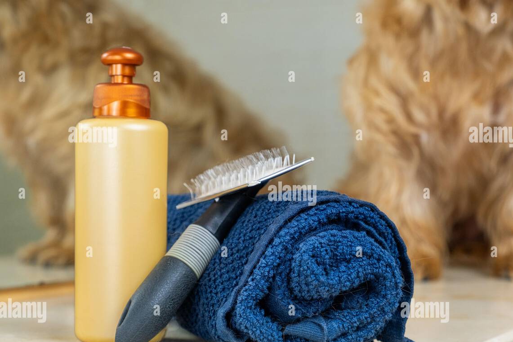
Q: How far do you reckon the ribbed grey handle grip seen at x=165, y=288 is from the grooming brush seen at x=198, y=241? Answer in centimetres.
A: approx. 3.9 centimetres
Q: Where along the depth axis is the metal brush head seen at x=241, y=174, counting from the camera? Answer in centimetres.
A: approx. 61.8 centimetres
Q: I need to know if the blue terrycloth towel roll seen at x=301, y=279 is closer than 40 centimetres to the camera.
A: no
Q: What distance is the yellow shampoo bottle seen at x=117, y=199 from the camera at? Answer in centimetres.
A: approx. 60.3 centimetres
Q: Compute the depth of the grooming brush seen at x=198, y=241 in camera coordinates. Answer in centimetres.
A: approx. 60.8 centimetres
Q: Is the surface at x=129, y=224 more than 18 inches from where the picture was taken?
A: yes
